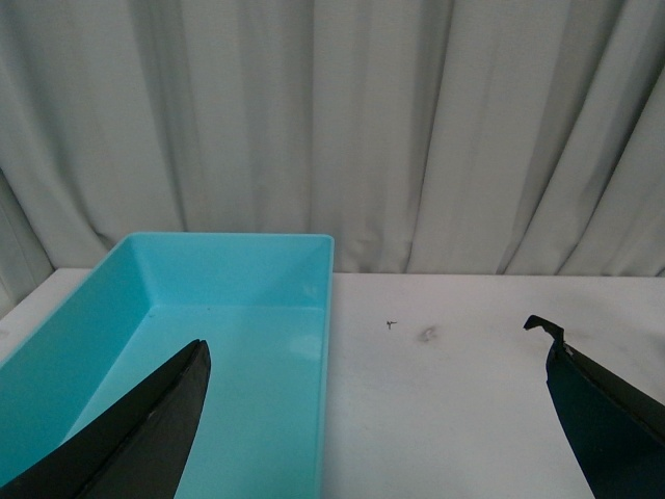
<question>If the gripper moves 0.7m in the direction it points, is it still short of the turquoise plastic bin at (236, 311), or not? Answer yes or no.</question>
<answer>no</answer>
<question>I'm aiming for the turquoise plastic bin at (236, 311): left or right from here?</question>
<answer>left</answer>
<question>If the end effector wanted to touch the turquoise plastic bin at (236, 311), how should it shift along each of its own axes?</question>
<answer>left by 0.127m, down by 0.248m, forward by 0.334m</answer>
